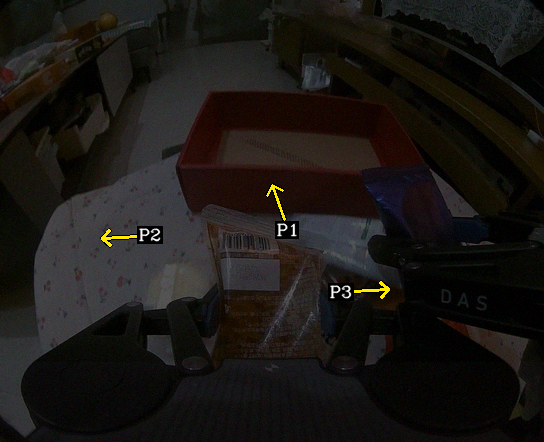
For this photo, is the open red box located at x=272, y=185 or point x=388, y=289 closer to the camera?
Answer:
point x=388, y=289
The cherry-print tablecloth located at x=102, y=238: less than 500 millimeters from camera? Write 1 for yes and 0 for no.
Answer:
1
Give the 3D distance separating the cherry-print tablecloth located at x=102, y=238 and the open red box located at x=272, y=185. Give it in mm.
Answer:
205
